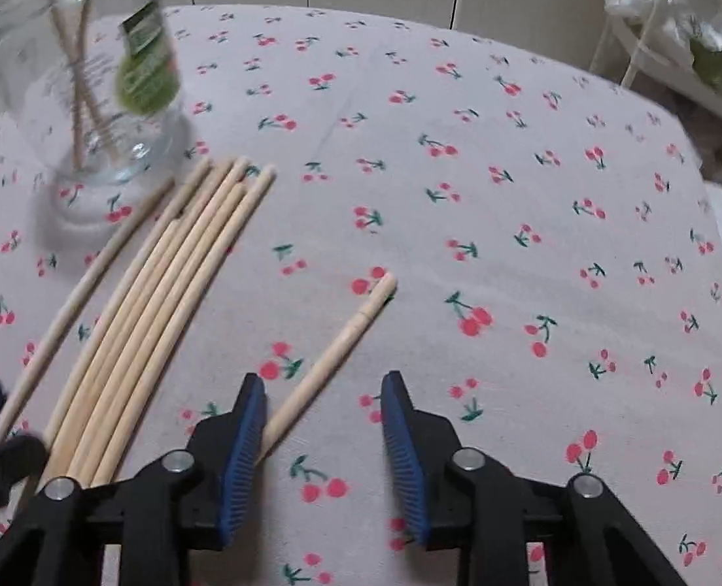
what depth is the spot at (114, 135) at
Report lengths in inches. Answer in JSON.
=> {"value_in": 5.5}
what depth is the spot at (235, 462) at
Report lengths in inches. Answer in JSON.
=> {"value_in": 3.1}
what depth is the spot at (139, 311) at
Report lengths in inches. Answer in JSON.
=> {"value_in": 5.4}
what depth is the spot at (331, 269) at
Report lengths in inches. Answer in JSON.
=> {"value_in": 5.9}
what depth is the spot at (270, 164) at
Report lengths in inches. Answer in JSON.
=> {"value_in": 6.8}
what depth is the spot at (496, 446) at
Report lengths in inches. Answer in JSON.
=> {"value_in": 4.8}
